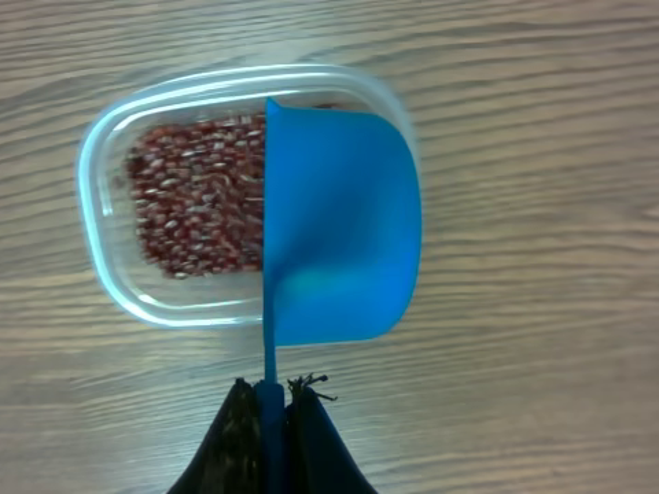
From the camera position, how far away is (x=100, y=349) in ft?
0.94

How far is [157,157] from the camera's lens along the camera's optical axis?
8.94 inches

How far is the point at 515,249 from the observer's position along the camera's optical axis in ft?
1.00

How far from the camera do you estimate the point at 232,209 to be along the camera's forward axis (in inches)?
9.33

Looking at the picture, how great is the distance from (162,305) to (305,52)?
0.18 m

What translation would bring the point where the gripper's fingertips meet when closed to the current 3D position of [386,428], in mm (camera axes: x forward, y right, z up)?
(228, 49, -95)

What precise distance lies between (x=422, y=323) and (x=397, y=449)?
97mm

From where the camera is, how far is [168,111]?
205 mm

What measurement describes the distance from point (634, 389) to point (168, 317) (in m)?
0.33

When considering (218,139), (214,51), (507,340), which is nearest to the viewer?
(218,139)

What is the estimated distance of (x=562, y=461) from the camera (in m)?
0.34

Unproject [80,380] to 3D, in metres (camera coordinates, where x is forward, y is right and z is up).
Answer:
(0.290, -0.171, -0.092)

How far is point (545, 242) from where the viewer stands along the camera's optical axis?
1.004 feet

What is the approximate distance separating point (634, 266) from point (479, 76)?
16.6cm

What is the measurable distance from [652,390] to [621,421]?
3.1 centimetres

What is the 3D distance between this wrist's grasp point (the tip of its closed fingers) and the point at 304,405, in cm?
1.8

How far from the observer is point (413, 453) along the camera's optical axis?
329 mm

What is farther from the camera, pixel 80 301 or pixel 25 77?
pixel 80 301

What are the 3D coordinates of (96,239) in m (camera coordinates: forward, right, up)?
(0.203, -0.111, 0.004)

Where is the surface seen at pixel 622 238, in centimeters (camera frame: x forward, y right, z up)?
(31.1, 19.2, 0.6)

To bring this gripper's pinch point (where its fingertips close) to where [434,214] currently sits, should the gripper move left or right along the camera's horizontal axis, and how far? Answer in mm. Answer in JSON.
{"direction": "right", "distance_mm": 76}

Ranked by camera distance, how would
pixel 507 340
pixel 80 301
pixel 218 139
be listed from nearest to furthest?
pixel 218 139, pixel 80 301, pixel 507 340

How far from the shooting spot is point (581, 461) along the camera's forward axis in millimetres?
345

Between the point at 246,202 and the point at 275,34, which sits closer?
the point at 246,202

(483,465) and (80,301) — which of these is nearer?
(80,301)

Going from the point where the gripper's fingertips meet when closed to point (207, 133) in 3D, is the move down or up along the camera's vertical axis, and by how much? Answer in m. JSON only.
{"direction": "up", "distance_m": 0.094}

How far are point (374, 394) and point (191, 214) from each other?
0.18 meters
